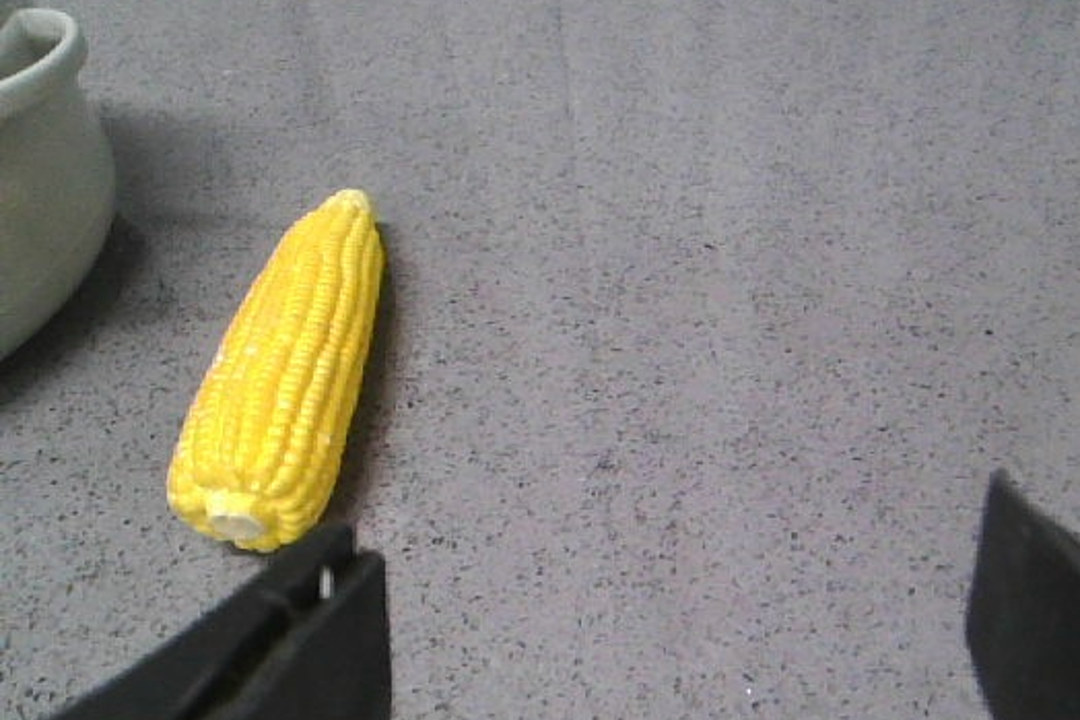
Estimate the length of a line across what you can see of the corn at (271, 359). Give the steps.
Real size ≈ 4.8 cm
Opposite edges: (222, 343), (357, 388)
Size in pixels = √((357 - 222)² + (388 - 343)²) = 142 px
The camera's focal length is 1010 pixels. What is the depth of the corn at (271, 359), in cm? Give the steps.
Distance from the camera = focal length × real size / size in pixels = 1010 × 4.8 / 142 = 34.1 cm
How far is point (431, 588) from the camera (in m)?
0.332
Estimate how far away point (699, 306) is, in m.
0.431
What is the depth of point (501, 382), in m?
0.401
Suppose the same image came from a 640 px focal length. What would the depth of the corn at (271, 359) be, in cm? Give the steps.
Distance from the camera = focal length × real size / size in pixels = 640 × 4.8 / 142 = 21.6 cm
